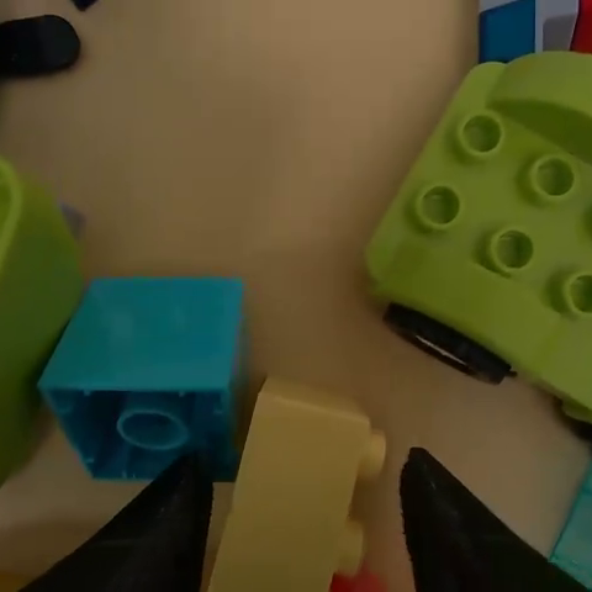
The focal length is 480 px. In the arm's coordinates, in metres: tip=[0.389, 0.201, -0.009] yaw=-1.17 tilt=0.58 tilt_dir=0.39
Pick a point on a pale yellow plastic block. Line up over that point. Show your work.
Pale yellow plastic block: pixel (292, 489)
Where the gripper would land: (304, 475)
Error right in the image ≈ -0.003 m
Error up in the image ≈ 0.001 m
Image right, in the arm's axes = (cos(yaw), sin(yaw)) = (cos(-1.17), sin(-1.17)) = (0.390, -0.921)
Image up, in the arm's axes = (-sin(yaw), cos(yaw)) = (0.921, 0.390)
Move = error right × image right + error up × image up = -0.003 × (0.390, -0.921) + 0.001 × (0.921, 0.390) = (0.000, 0.003) m
New position = tip + move = (0.389, 0.201) + (0.000, 0.003) = (0.389, 0.204) m
Distance to move = √(0.000² + 0.003²) = 0.003 m
Lined up before moving (within 0.02 m)? 0.003 < 0.02, so yes
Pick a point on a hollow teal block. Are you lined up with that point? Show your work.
Hollow teal block: pixel (153, 327)
Where the gripper would land: (304, 475)
Error right in the image ≈ -0.029 m
Error up in the image ≈ 0.029 m
Image right, in the arm's axes = (cos(yaw), sin(yaw)) = (cos(-1.17), sin(-1.17)) = (0.390, -0.921)
Image up, in the arm's axes = (-sin(yaw), cos(yaw)) = (0.921, 0.390)
Move = error right × image right + error up × image up = -0.029 × (0.390, -0.921) + 0.029 × (0.921, 0.390) = (0.015, 0.038) m
New position = tip + move = (0.389, 0.201) + (0.015, 0.038) = (0.404, 0.239) m
Distance to move = √(0.015² + 0.038²) = 0.041 m
Lined up (within 0.02 m)? 0.041 ≥ 0.02, so no
